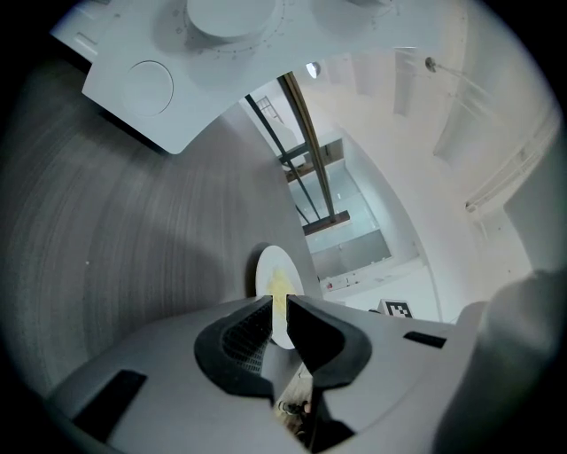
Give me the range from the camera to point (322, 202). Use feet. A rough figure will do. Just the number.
14
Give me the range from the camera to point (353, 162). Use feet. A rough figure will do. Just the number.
12
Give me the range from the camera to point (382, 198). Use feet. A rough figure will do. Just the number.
10
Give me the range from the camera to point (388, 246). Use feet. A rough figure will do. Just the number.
11
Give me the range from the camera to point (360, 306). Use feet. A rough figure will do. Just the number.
6
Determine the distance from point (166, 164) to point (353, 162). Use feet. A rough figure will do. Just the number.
16
